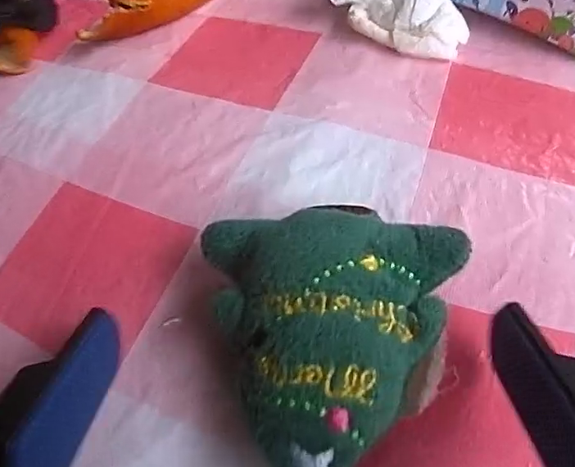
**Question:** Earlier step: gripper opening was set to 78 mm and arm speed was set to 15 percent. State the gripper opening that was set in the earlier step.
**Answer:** 78 mm

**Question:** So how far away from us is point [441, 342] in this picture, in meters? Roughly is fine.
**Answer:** From the viewpoint of this photo, point [441, 342] is 0.11 m away.

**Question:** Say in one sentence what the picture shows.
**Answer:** A gripper is positioned over a green plush Christmas tree toy on a red and white checkered tablecloth, with a few other items partly visible behind it.

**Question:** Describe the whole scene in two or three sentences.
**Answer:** A green plush toy shaped like a Christmas tree, with yellow embroidered lettering, lies upside down on a red and white checkered tablecloth between two blurry dark gripper fingers. A crumpled white tissue and part of a colorful patterned item are at the top right. An orange object and a dark item are partly visible at the top left.

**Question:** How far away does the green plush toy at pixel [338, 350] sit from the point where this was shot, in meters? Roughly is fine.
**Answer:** The green plush toy at pixel [338, 350] sits 0.10 m from the camera.

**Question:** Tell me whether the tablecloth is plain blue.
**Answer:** No, it's red and white checkered.

